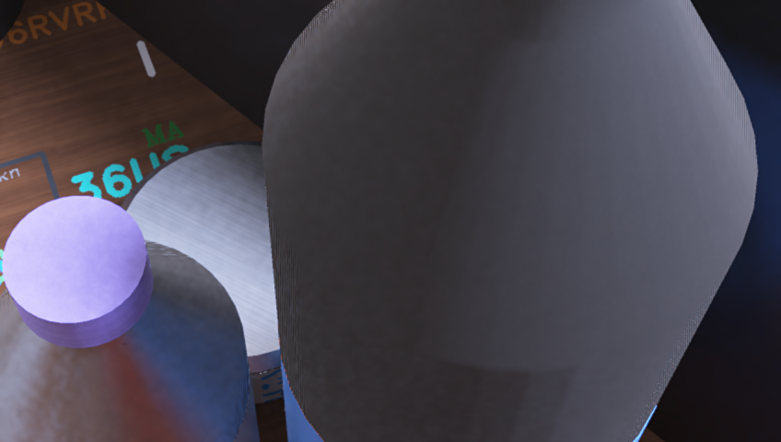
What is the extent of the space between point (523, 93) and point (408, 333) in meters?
0.049

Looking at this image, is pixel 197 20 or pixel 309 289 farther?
pixel 197 20

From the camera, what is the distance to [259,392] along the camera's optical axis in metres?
0.467

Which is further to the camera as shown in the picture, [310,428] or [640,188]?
[310,428]

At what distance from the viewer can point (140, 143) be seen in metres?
0.526

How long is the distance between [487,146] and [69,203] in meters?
0.128

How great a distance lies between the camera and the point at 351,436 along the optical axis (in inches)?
11.56

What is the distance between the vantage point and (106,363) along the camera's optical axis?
1.048 feet

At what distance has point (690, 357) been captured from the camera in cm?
42.6

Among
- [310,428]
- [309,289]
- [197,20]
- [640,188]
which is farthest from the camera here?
[197,20]

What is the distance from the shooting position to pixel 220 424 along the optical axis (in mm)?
346

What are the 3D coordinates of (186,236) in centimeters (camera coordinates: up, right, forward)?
(-0.5, -6.6, 46.9)

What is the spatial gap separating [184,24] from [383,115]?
30.2 cm

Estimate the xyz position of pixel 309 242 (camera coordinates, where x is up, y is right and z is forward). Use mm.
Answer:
(-4, -13, 243)

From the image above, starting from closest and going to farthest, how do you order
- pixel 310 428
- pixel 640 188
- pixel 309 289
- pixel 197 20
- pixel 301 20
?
pixel 640 188
pixel 309 289
pixel 310 428
pixel 301 20
pixel 197 20

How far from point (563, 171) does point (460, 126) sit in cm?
1.7

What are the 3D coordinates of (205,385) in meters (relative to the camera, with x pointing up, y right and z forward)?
(-0.038, -0.043, 0.340)

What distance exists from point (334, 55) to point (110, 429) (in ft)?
0.427

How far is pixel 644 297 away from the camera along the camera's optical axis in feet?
0.773

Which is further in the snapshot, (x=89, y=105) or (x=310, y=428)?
(x=89, y=105)

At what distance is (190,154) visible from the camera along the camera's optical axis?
48.4 cm

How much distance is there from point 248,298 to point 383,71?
246 millimetres

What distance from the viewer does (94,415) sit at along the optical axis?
326 mm
